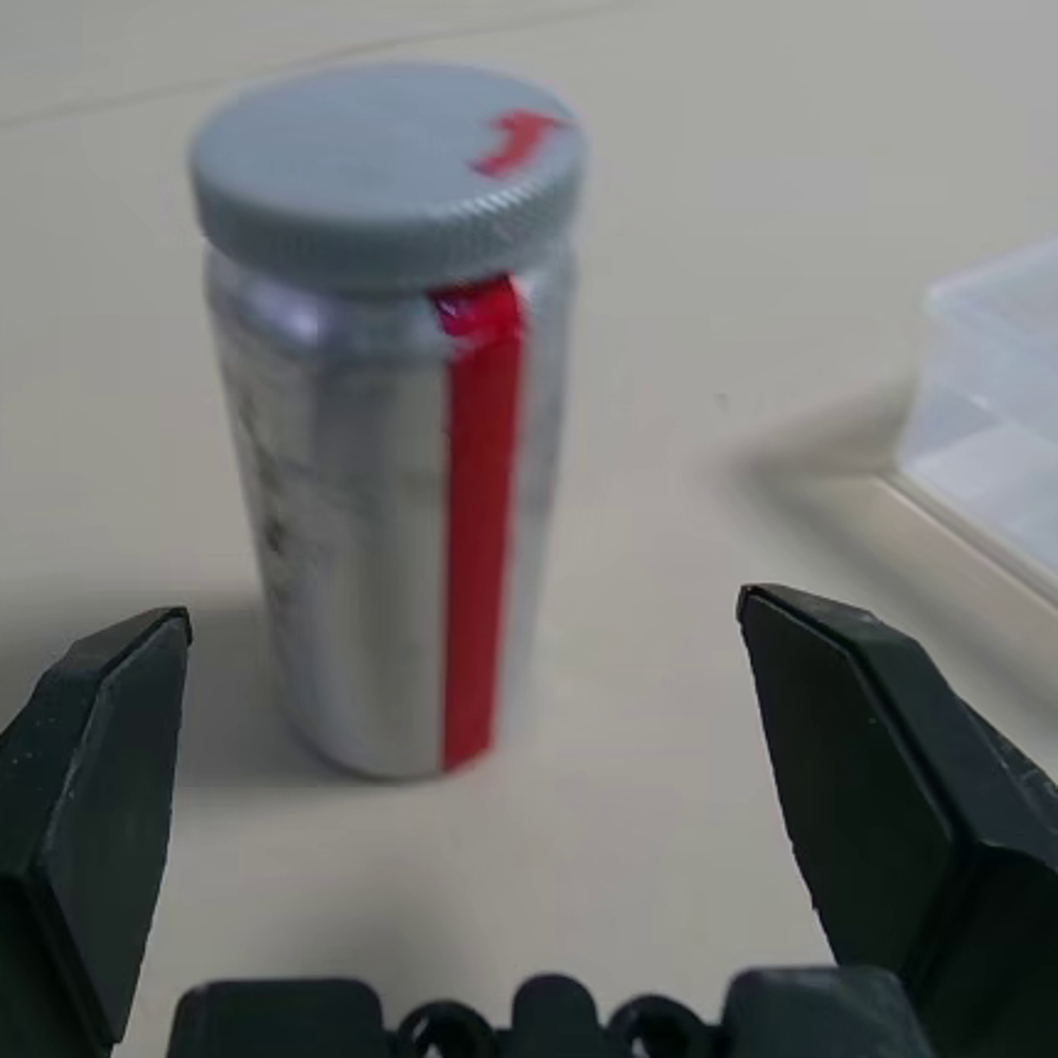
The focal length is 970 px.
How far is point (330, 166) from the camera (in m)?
0.115
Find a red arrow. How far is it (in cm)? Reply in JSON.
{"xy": [525, 129], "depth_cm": 12.0}
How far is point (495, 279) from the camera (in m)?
0.114
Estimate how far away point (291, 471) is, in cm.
13.5
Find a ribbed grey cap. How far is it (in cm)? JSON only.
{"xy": [365, 178], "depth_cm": 11.3}
